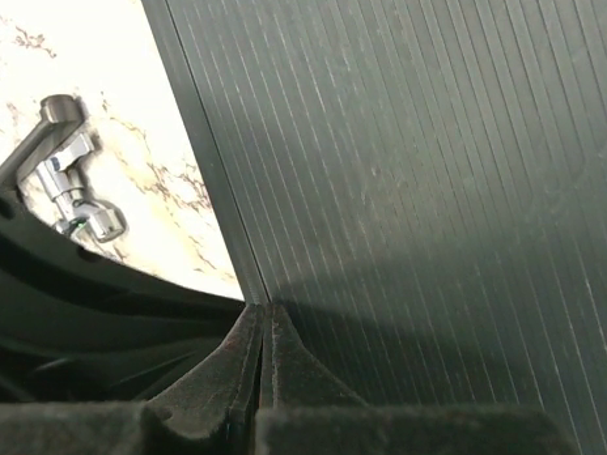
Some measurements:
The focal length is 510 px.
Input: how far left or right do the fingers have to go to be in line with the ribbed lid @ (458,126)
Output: 4.3 cm right, approximately.
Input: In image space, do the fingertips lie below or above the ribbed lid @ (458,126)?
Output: In the camera image, the fingertips are below the ribbed lid @ (458,126).
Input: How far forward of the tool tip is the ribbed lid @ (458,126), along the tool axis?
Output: Roughly 1.3 cm.
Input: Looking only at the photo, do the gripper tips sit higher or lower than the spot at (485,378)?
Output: The gripper tips are higher in the photo.
